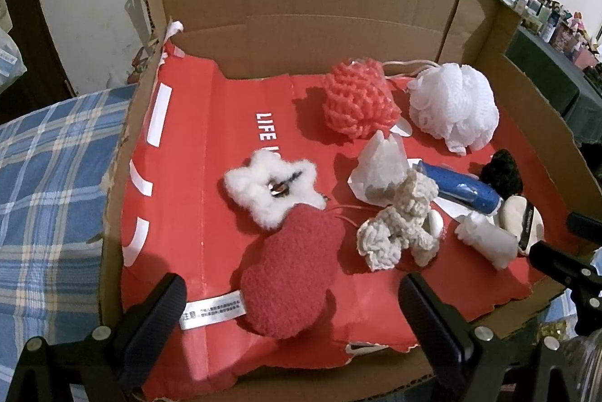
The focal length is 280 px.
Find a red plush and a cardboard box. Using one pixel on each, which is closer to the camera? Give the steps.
Red plush: pixel (284, 289), depth ≈ 12.7 cm
Cardboard box: pixel (262, 9), depth ≈ 19.4 cm
Depths: 12.7 < 19.4
Closer to the camera: red plush
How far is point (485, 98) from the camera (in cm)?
18.7
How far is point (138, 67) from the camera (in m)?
0.981
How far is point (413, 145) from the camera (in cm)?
22.0
